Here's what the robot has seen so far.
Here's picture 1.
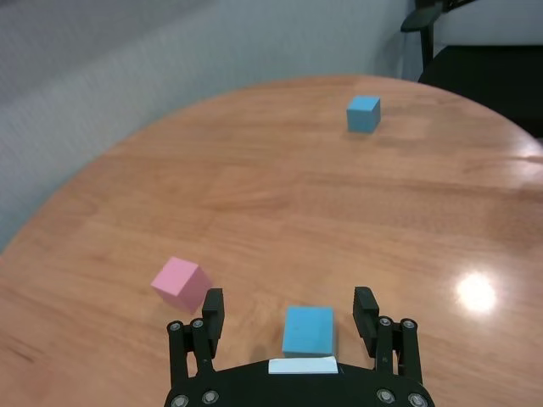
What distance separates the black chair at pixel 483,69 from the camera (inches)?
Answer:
40 in
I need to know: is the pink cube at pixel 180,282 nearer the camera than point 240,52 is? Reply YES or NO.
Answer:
YES
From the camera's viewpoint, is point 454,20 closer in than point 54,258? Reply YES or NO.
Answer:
NO
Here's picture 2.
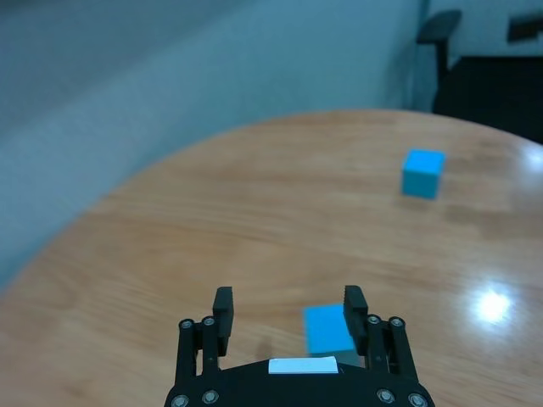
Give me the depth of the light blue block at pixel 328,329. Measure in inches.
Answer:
8 in
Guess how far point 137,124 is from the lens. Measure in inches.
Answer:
18 in
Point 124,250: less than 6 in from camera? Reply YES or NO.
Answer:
NO
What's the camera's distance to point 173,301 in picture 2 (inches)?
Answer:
11 in
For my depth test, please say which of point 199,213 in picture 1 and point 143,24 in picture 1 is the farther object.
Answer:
point 143,24 in picture 1
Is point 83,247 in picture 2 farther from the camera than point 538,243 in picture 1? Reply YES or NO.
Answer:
YES
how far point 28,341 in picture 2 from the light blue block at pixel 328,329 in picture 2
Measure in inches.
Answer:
11 in
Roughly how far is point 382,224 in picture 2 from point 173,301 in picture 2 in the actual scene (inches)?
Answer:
8 in
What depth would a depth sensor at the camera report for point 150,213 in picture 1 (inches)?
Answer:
15 in
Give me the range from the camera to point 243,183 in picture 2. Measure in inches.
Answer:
15 in
